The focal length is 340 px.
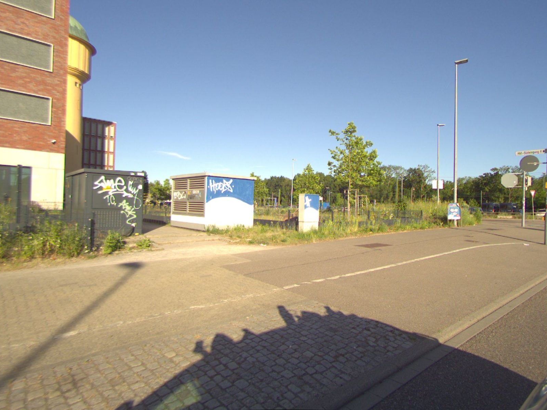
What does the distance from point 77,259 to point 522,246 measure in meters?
12.3

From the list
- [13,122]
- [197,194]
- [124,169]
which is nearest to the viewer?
[124,169]

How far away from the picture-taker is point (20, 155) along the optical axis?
19517 mm

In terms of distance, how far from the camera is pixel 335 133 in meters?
18.7

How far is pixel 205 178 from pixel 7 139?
47.9 ft

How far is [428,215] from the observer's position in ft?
65.4

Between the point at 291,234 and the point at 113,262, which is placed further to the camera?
the point at 291,234

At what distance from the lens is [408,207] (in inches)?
972

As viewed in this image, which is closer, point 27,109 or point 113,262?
point 113,262

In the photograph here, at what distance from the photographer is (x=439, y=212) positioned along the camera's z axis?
2172cm

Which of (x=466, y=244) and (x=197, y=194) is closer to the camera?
(x=466, y=244)

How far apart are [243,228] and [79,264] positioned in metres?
6.19

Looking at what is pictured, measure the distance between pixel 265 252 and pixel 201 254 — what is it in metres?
1.55

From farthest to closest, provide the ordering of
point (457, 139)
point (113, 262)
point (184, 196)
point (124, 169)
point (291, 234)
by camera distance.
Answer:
point (457, 139) → point (184, 196) → point (291, 234) → point (124, 169) → point (113, 262)

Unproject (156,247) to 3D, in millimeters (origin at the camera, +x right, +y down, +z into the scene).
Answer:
(-2969, 1036, 8811)

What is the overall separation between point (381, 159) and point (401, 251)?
18.4 m

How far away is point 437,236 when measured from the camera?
39.4 ft

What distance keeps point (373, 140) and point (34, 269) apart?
627 inches

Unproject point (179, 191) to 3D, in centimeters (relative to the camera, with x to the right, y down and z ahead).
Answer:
(-360, -52, 1319)

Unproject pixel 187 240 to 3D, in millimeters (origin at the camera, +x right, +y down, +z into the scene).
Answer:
(-2534, 1011, 10189)

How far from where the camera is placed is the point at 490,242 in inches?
428

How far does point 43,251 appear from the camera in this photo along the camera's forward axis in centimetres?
739

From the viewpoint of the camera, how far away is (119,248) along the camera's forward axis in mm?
8550
